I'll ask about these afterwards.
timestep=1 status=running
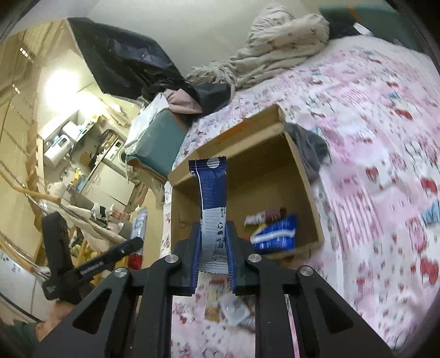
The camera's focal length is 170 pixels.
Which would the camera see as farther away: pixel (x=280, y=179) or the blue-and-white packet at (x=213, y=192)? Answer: Pixel (x=280, y=179).
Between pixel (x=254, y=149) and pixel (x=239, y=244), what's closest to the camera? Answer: Pixel (x=239, y=244).
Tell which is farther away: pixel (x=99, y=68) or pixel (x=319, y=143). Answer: Pixel (x=99, y=68).
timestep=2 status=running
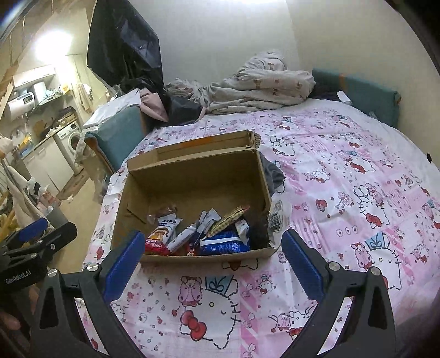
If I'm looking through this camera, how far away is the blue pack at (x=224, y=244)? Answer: 276 mm.
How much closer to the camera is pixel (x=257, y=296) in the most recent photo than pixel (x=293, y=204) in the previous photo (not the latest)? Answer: 72 mm.
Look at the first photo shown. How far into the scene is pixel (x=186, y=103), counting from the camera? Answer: 1013 mm.
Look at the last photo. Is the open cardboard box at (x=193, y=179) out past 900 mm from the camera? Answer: Nope.
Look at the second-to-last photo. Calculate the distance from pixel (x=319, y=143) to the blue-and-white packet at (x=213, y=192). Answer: 317 mm.
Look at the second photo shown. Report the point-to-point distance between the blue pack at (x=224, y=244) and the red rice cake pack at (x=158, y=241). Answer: 118 mm.
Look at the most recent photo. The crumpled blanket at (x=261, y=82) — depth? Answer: 865 mm.
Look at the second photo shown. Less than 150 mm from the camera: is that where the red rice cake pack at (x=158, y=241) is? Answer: Nope.
